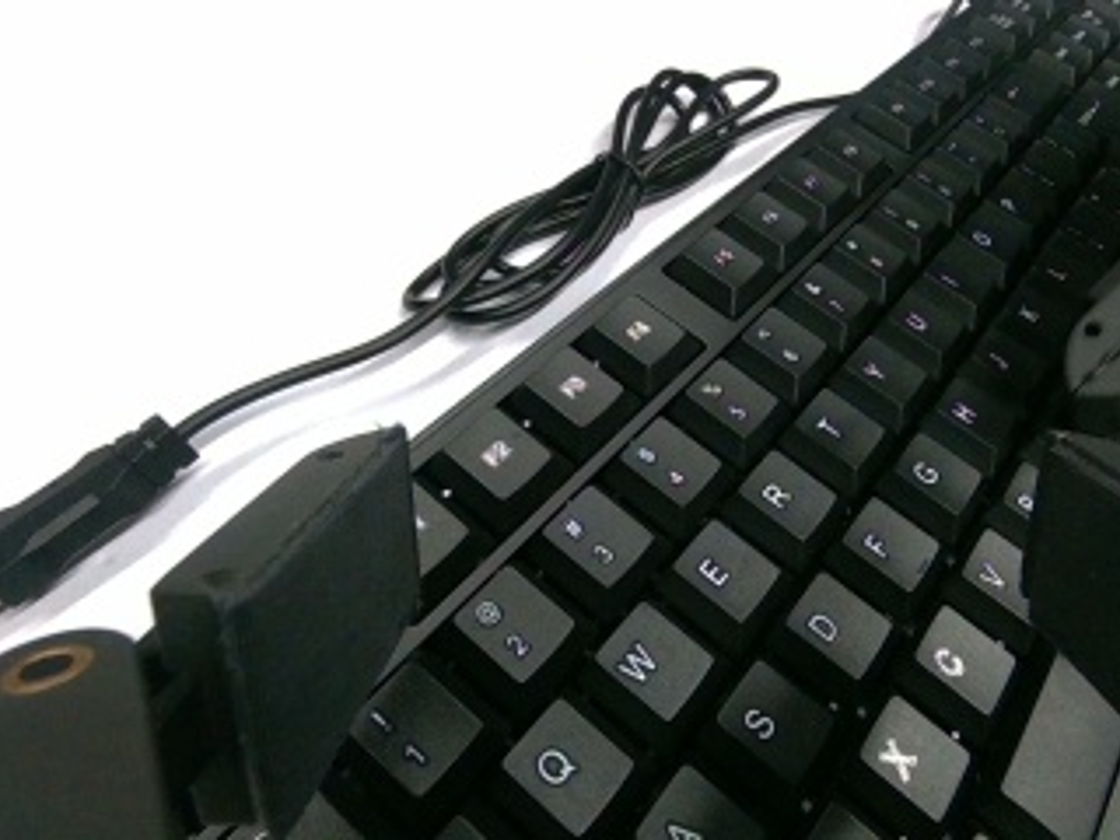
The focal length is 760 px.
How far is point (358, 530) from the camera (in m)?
0.078
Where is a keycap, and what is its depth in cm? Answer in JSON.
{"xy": [722, 586], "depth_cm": 12.1}
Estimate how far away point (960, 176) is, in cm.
19.5
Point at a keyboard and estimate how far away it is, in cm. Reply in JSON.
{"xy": [722, 656], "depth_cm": 11.8}
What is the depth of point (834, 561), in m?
0.128
